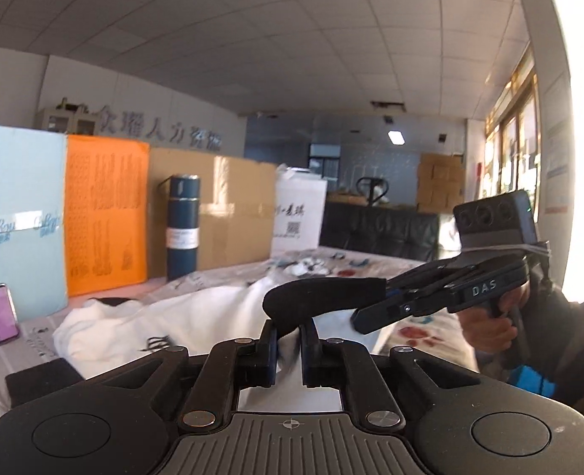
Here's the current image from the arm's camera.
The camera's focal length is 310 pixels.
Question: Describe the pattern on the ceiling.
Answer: A grid of square panels

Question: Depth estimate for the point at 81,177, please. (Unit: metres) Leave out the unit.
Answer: 0.456

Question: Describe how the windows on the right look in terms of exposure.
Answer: Bright and overexposed

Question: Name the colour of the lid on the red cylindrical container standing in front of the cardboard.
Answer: The cylindrical container is dark blue, not red, and its top is dark too.

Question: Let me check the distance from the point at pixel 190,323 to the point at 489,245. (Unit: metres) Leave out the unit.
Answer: 0.350

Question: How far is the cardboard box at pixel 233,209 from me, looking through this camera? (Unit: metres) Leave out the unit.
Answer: 0.787

